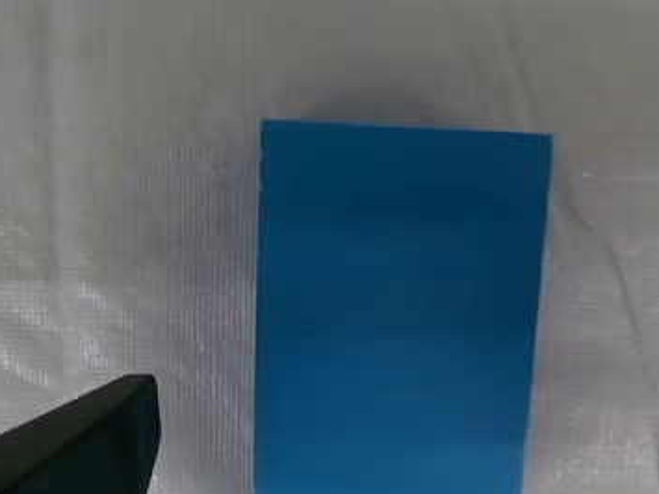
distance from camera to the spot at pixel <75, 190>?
5.1 inches

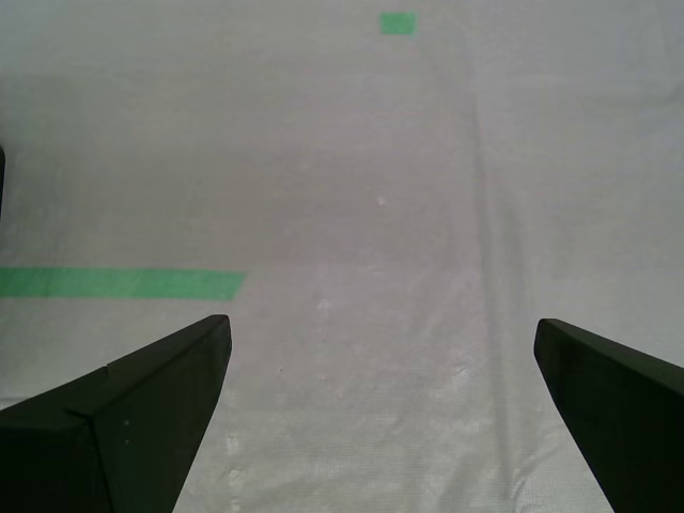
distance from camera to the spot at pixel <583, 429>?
3.5 inches

